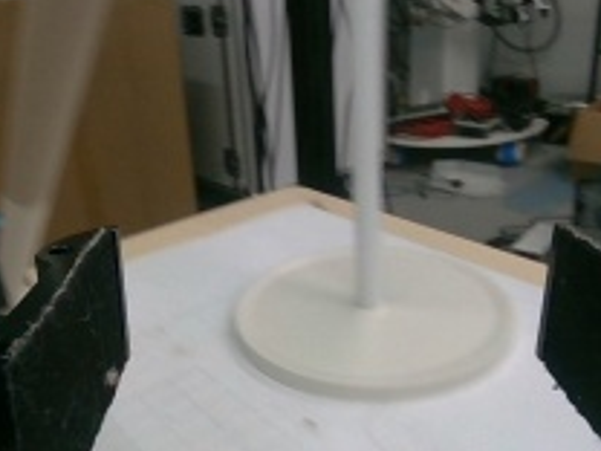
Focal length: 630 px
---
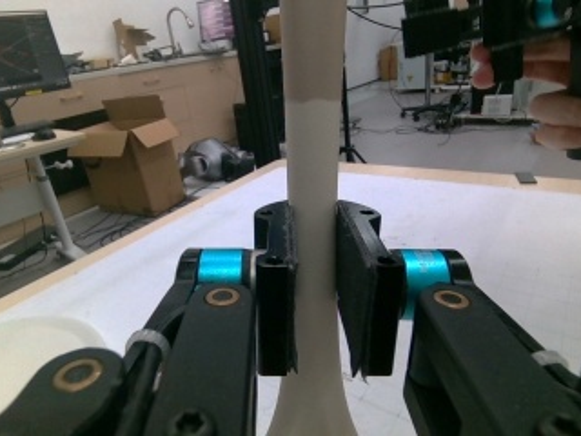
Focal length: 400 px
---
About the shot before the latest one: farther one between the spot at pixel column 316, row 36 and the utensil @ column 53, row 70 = The spot at pixel column 316, row 36.
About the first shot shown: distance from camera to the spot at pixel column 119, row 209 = 1.96m.
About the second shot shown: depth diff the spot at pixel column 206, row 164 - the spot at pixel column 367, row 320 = 2.52m.
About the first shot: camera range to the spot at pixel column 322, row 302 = 0.49m.
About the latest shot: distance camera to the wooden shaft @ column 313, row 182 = 0.09m.
